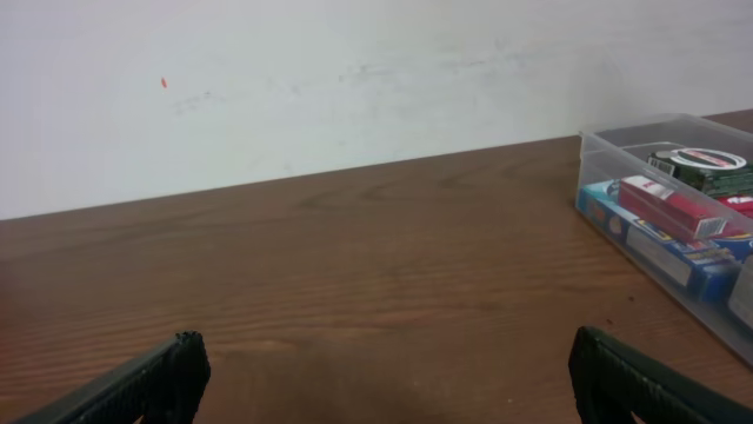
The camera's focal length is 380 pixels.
> What is the distance that the fingertips are from the red box at (660,205) in mm?
359 mm
> Should the TCP slide left or right to align with the blue printed package at (697,264)?
right
> Along the direction of approach, how far does the blue printed package at (697,264) lie ahead of the tips in mm?
185 mm
